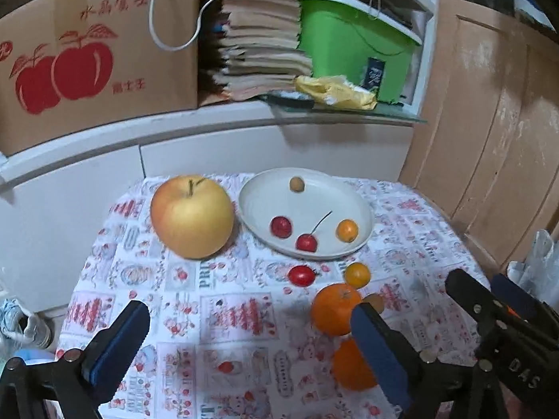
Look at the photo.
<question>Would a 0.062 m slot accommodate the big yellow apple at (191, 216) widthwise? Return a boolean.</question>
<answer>False</answer>
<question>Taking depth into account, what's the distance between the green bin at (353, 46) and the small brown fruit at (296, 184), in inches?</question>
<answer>About 16.1 in.</answer>
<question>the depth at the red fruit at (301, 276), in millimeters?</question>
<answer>About 251 mm.</answer>
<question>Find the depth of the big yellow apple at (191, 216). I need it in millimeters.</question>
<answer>About 229 mm.</answer>
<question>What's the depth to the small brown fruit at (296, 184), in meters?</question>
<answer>About 0.376 m.</answer>
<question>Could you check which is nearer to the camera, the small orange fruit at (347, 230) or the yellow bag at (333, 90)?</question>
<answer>The small orange fruit.</answer>
